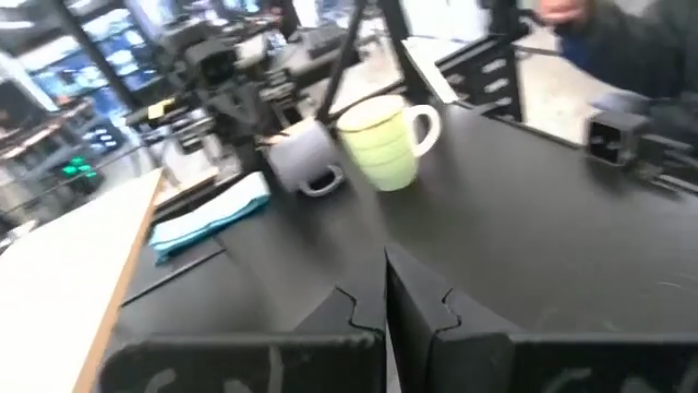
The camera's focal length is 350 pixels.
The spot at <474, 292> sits 30.8 centimeters from the camera.
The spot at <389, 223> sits 42.4 centimeters from the camera.
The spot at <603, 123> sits 34.4 centimeters from the camera.
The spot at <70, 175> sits 416.4 centimeters from the camera.
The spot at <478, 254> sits 33.8 centimeters from the camera.
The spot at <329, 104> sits 68.8 centimeters from the camera.
